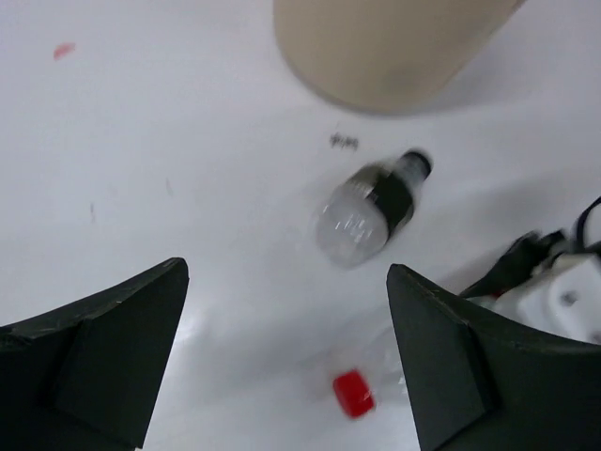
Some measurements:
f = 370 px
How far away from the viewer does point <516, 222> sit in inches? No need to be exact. 15
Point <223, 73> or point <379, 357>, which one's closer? point <379, 357>
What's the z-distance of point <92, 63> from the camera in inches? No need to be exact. 13
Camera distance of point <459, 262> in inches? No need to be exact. 14
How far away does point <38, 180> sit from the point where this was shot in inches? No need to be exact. 12
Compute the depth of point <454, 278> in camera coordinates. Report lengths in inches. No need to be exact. 14
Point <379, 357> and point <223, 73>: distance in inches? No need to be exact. 12
